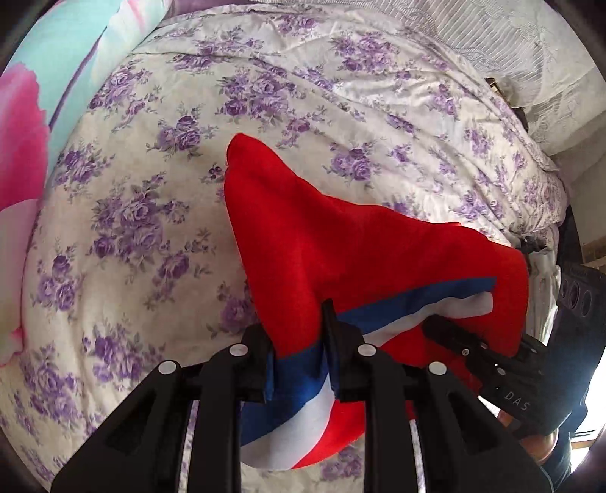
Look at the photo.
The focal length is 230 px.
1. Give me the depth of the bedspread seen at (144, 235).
roughly 13.6 cm
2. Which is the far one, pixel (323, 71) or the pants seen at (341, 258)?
pixel (323, 71)
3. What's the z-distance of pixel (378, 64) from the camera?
roughly 18.6 cm
